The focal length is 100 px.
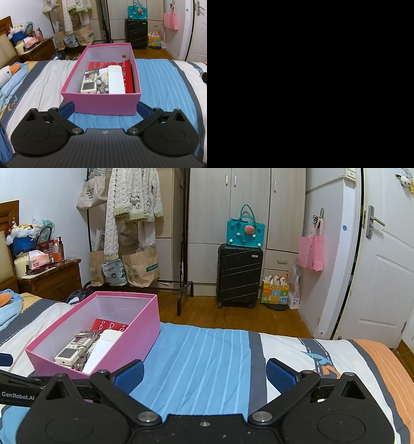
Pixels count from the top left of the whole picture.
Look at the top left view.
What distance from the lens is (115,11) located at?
4.197 ft

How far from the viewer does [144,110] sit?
10.4 centimetres

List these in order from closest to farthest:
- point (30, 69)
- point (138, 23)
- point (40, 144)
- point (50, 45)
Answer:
point (40, 144)
point (30, 69)
point (50, 45)
point (138, 23)

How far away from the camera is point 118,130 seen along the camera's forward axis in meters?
0.06

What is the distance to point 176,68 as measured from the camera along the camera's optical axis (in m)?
0.38

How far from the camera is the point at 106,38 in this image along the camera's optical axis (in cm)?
180.5

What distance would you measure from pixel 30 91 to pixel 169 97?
0.64 metres

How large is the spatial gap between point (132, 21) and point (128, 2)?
14.58 inches

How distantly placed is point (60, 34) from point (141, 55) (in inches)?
52.94

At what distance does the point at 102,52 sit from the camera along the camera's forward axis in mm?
448

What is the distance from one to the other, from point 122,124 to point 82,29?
140.0 cm

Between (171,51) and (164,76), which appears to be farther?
(171,51)

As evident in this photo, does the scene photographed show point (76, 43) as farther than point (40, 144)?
Yes

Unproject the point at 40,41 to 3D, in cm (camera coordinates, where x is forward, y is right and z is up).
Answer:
(82.9, -70.6, 42.3)

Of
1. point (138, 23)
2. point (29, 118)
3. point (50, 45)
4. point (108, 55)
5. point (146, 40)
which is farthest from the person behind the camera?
point (146, 40)

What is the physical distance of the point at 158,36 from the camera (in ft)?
4.67

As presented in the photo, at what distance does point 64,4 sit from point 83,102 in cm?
126.1

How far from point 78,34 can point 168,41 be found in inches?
60.14

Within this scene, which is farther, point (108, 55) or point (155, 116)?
point (108, 55)

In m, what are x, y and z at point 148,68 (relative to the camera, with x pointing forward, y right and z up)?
(0.421, 0.204, 0.055)

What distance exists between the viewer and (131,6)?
43.40 inches

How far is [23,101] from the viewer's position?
1.171 feet

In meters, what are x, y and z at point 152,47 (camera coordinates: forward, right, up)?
(1.524, 0.864, 0.590)
